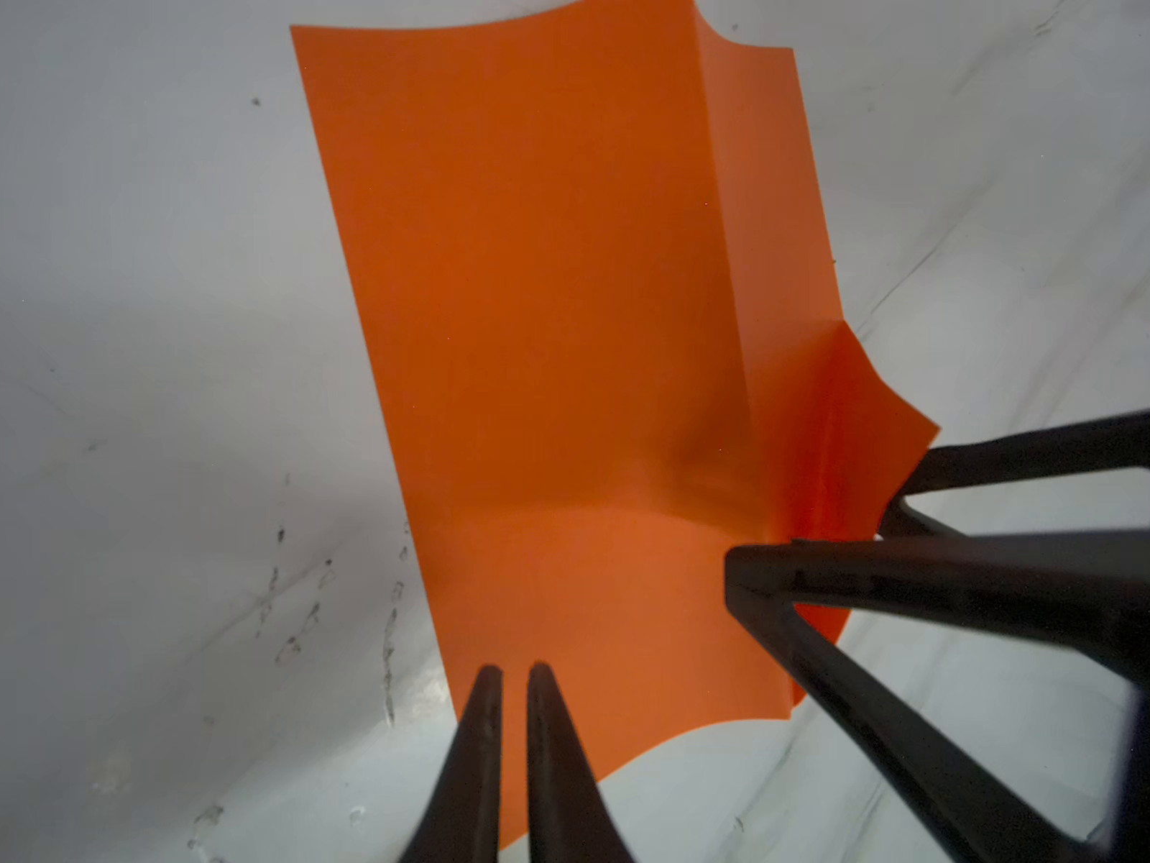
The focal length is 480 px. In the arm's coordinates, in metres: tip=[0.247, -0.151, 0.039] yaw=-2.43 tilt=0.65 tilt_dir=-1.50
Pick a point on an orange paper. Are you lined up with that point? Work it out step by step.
Orange paper: pixel (640, 408)
Spot straight below the gripper: (458, 638)
Error right in the image ≈ 0.056 m
Error up in the image ≈ 0.056 m
Image right, in the arm's axes = (cos(yaw), sin(yaw)) = (cos(-2.43), sin(-2.43)) = (-0.757, -0.653)
Image up, in the arm's axes = (-sin(yaw), cos(yaw)) = (0.653, -0.757)
Move = error right × image right + error up × image up = 0.056 × (-0.757, -0.653) + 0.056 × (0.653, -0.757) = (-0.006, -0.079) m
Target = tip + move = (0.247, -0.151) + (-0.006, -0.079) = (0.241, -0.230) m
Length of the move = √((-0.006)² + (-0.079)²) = 0.079 m
Lined up (within 0.02 m)? 0.079 ≥ 0.02, so no
